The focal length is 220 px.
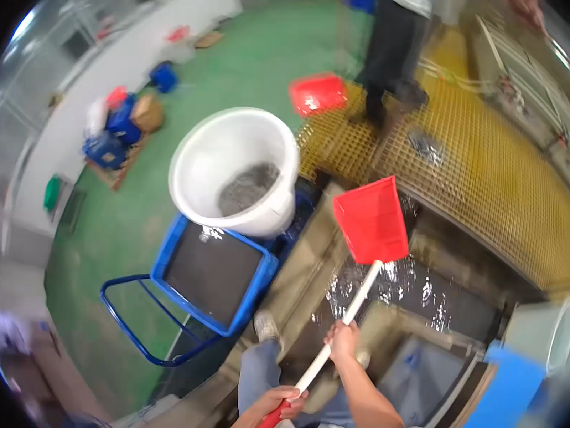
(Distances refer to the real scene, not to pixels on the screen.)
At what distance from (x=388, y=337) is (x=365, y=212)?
0.89 m

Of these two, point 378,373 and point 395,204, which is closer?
point 395,204

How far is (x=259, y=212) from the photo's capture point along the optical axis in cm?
80.6

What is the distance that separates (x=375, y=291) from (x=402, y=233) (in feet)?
2.62

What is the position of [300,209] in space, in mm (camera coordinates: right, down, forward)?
(106, -33, 1469)

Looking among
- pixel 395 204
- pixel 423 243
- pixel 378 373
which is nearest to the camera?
pixel 395 204

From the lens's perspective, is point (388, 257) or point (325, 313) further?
point (325, 313)

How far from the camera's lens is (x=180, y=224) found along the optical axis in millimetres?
1171

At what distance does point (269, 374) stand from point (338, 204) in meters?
0.67

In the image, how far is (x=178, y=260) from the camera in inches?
45.02

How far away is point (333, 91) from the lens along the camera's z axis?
1016 millimetres

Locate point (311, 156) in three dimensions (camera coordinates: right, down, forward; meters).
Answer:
(0.193, -0.423, 1.557)

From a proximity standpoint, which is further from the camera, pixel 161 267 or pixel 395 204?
pixel 161 267

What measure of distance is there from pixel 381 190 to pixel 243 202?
2.575ft

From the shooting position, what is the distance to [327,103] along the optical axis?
1.10 m

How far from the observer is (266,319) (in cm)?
107.1

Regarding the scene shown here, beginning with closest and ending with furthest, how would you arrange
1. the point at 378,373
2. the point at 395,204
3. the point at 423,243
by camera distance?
the point at 395,204, the point at 378,373, the point at 423,243

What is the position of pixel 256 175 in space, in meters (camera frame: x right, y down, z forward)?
(-0.176, -0.233, 1.311)

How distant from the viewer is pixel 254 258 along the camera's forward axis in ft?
5.01

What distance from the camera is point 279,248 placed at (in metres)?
1.38

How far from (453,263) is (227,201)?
1682mm

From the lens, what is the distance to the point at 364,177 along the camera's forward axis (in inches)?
48.23

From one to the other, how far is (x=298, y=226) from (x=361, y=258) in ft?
2.08
